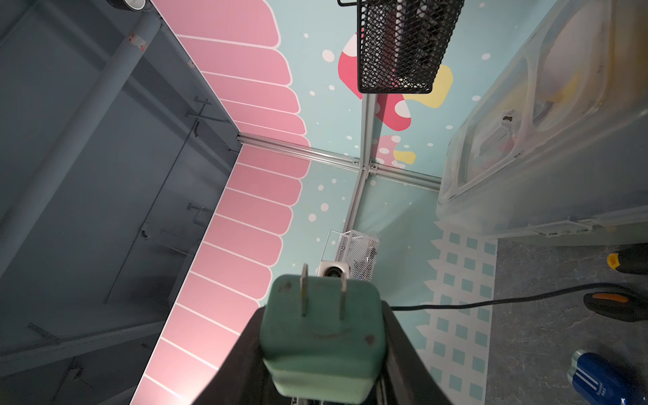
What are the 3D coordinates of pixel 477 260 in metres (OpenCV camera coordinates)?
(0.491, 0.186, 0.698)

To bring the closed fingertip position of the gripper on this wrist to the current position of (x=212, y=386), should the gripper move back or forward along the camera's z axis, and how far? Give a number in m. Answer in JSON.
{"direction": "back", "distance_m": 0.035}

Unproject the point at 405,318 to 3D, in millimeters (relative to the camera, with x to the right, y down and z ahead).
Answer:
(262, 343, 680)

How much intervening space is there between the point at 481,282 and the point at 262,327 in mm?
814

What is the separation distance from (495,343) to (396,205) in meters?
0.42

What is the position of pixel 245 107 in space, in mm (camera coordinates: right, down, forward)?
(-249, -282, 771)

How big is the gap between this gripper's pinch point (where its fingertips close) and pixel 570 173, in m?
0.28

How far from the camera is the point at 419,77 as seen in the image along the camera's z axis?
0.807 ft

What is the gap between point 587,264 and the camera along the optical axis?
37.2 cm

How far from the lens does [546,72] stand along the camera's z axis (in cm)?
23.1

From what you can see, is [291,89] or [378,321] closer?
[378,321]

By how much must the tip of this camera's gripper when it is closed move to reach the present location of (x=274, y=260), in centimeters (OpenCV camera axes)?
(-15.6, 15.8, 70.1)

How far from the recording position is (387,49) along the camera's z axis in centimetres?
22.1

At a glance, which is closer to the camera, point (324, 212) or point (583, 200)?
point (583, 200)

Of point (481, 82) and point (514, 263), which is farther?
point (514, 263)

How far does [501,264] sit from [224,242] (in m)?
0.87

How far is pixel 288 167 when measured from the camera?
0.90 meters

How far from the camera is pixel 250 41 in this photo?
51.6 cm

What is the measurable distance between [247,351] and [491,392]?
0.72m

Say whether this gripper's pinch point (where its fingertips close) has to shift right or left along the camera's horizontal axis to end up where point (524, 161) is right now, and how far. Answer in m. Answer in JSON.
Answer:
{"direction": "right", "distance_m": 0.214}

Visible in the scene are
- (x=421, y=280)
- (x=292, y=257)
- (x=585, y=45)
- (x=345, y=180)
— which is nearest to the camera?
(x=585, y=45)

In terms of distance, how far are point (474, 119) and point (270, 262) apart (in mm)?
686

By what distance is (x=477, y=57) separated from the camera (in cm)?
38.4

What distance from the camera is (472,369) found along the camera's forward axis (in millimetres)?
619

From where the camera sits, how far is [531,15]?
0.31 metres

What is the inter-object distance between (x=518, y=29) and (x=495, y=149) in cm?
17.6

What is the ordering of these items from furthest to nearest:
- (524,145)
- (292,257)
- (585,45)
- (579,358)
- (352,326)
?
(292,257) → (579,358) → (524,145) → (585,45) → (352,326)
